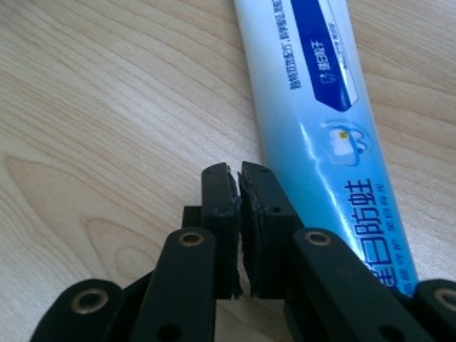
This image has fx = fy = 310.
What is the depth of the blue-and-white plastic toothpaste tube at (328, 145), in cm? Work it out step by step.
Physical size ≈ 3.7 cm
Edges: (265, 162), (376, 133)
Size in the image = √((376 − 265)² + (162 − 133)²) = 115 px
Depth = focal length × physical size / size in the image = 310 × 3.7 / 115 = 10.0 cm
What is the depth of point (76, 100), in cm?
15.7
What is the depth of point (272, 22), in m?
0.12
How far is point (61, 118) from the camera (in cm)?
15.5
